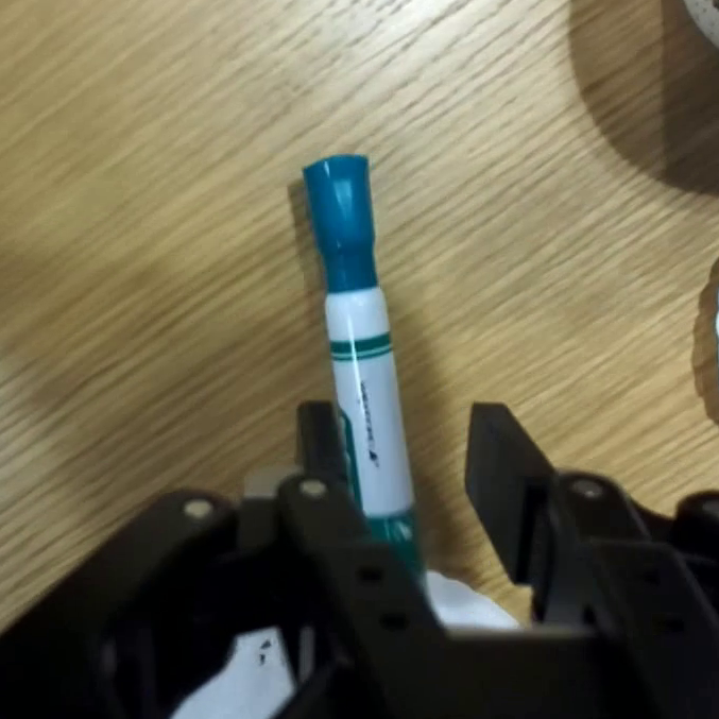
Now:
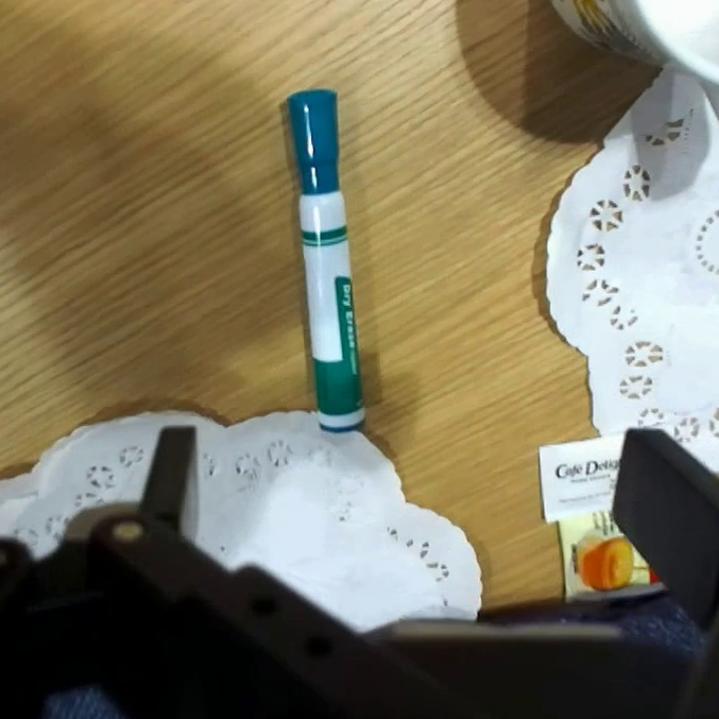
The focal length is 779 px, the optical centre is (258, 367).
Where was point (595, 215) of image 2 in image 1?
out of view
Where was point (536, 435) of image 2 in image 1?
hidden
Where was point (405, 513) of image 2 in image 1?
hidden
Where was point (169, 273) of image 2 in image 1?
[223, 396]
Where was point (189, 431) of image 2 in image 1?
moved
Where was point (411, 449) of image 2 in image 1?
hidden
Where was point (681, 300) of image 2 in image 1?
out of view
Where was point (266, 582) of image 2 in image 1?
on the gripper
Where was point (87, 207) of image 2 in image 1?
[116, 320]
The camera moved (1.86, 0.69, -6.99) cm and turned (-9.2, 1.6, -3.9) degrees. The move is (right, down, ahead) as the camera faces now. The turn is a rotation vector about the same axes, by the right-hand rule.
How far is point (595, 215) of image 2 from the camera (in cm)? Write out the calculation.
Same point in image 1: out of view, so can't triangulate
Depth by eye: about 29.6 cm
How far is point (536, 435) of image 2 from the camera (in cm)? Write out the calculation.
Same point in image 1: hidden, so can't triangulate
Depth by eye: about 33.2 cm
